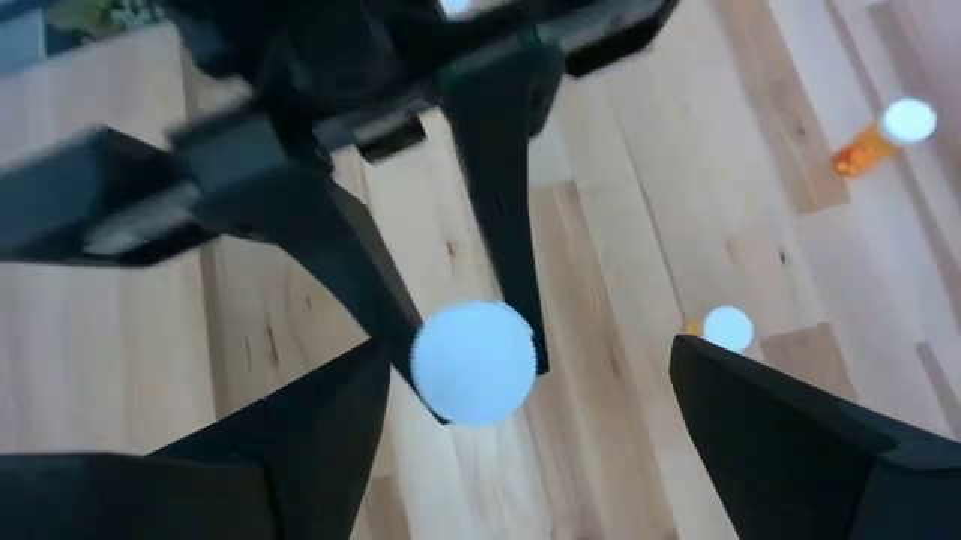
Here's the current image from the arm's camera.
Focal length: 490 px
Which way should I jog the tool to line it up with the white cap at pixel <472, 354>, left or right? Left
